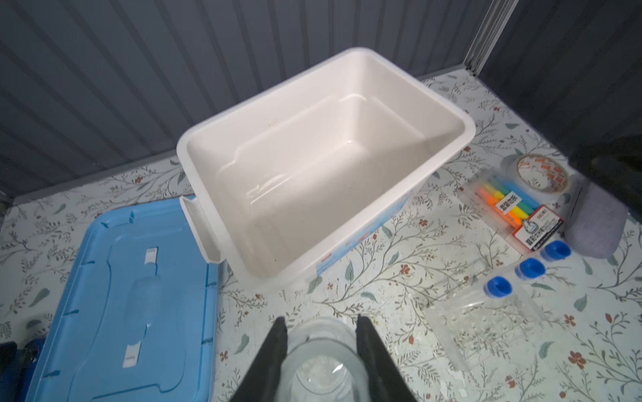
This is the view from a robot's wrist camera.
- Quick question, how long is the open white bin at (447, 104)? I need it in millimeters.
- about 357 mm
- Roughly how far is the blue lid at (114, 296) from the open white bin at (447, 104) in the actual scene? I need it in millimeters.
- about 573 mm
